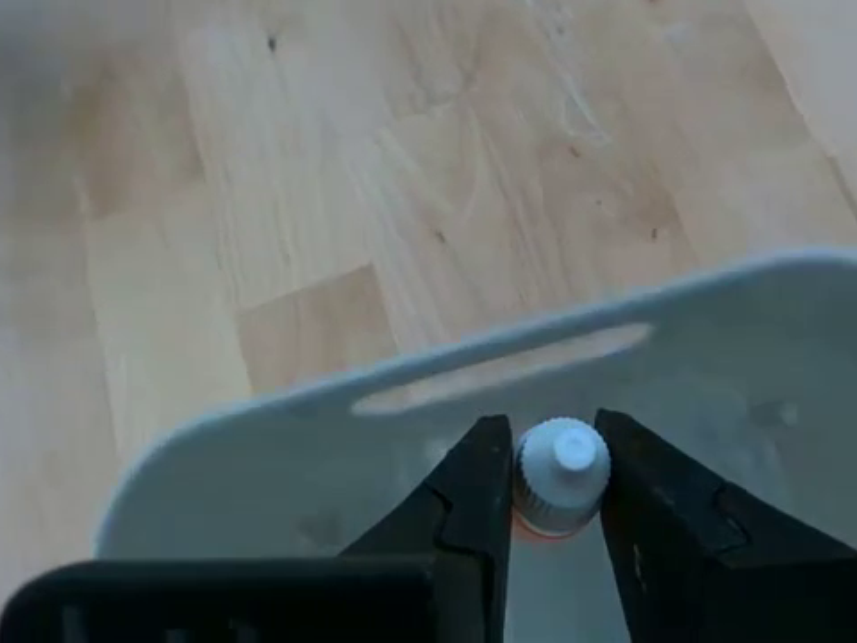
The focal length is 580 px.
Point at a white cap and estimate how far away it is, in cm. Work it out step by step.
Location: (543, 495)
Edge pixels: (561, 417), (561, 536)
Size in pixels = 536 − 417 = 119 px
Physical size ≈ 1.9 cm
Distance = focal length × physical size / size in pixels = 580 × 1.9 / 119 = 9.3 cm
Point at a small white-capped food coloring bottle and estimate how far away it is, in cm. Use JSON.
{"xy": [561, 454], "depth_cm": 8.5}
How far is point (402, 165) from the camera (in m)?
0.180
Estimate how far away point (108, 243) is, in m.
0.188
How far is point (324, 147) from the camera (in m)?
0.184
